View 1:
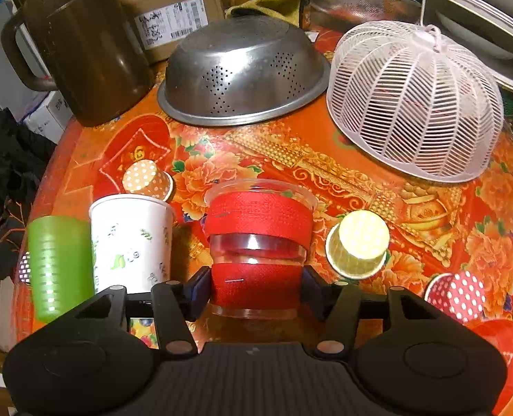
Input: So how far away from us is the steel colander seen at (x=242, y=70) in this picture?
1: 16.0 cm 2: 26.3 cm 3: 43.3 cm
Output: 2: 26.3 cm
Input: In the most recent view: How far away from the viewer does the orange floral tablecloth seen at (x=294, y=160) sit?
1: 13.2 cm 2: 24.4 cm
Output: 2: 24.4 cm
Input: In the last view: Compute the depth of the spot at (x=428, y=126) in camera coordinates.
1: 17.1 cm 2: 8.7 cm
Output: 1: 17.1 cm
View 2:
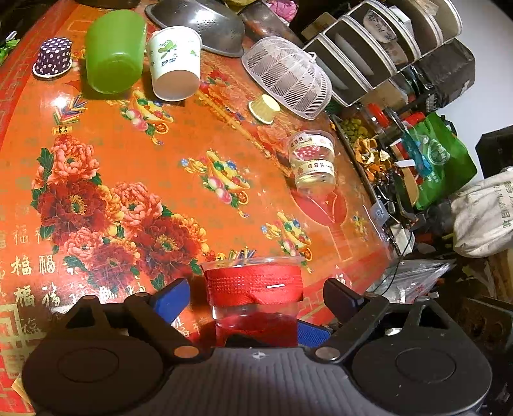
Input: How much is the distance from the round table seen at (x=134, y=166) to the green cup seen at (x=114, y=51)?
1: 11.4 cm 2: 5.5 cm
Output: 1: 11.4 cm
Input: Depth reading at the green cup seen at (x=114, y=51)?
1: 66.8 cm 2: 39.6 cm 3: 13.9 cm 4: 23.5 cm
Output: 3: 13.9 cm
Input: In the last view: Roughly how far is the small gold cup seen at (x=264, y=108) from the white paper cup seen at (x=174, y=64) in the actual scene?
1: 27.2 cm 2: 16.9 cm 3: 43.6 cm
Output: 2: 16.9 cm
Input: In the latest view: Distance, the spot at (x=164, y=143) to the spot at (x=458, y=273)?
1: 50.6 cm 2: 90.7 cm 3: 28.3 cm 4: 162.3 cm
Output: 2: 90.7 cm
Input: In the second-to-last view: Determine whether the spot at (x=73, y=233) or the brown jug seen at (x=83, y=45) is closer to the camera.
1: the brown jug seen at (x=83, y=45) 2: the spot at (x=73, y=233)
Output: 2: the spot at (x=73, y=233)
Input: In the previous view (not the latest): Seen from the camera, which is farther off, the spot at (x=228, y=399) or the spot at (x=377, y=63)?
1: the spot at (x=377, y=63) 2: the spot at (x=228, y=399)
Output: 1: the spot at (x=377, y=63)
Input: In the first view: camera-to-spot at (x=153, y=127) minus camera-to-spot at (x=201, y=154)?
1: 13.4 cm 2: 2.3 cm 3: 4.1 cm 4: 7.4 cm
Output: 3: 4.1 cm
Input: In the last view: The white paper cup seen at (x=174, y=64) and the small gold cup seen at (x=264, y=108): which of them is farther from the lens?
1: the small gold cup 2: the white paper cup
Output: 1: the small gold cup
